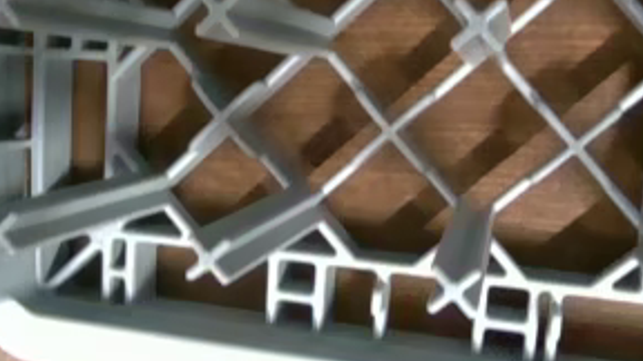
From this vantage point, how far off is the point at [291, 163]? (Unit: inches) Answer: 9.8 in
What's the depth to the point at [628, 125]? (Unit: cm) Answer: 22.0 cm
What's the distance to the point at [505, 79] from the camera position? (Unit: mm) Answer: 229 mm
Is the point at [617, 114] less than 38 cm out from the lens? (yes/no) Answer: yes
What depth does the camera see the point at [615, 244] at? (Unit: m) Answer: 0.226 m
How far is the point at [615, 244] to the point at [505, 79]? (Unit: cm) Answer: 6.2 cm
